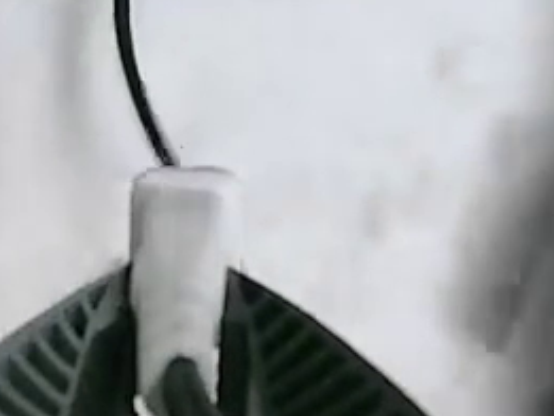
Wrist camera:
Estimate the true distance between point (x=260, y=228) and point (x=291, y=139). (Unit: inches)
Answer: 0.7 inches
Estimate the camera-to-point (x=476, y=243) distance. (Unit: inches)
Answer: 7.8 inches
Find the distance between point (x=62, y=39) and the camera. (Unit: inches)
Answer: 7.0 inches
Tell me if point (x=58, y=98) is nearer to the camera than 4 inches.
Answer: no
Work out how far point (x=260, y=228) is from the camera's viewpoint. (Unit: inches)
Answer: 7.5 inches
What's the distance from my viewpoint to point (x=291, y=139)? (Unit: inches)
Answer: 7.4 inches
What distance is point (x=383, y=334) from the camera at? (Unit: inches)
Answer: 7.8 inches
